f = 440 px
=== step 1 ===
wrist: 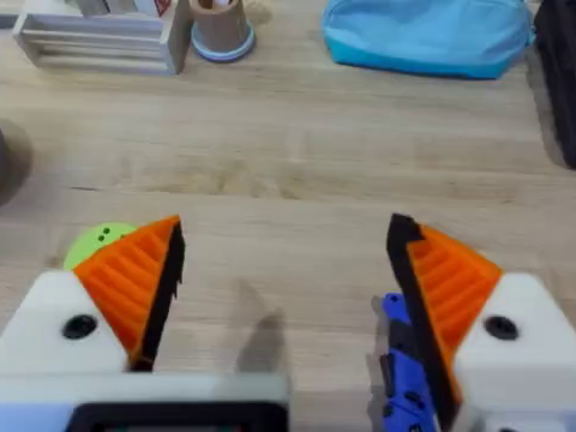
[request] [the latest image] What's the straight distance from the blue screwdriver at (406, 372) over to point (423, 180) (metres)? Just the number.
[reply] 0.210
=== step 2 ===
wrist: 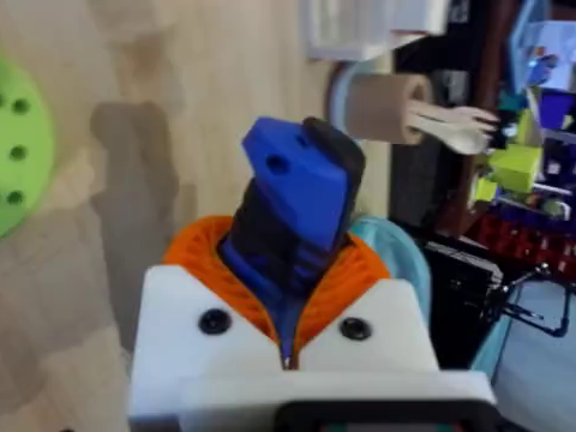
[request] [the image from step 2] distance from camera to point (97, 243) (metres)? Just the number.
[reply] 0.236
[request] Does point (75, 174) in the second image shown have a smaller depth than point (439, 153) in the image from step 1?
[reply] yep
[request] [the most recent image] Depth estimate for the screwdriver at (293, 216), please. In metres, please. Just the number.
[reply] 0.158
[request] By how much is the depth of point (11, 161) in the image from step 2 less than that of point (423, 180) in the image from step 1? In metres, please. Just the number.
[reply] 0.312
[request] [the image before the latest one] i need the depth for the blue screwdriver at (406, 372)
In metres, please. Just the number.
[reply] 0.371
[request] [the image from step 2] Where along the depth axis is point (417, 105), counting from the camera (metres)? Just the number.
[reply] 0.373
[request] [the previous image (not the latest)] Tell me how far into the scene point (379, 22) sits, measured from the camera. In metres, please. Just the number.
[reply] 0.503
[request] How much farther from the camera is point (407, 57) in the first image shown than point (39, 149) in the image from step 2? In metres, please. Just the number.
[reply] 0.336
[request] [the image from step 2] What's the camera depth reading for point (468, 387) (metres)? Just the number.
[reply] 0.109
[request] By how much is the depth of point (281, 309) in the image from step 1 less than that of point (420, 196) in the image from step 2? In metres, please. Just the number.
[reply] 3.060
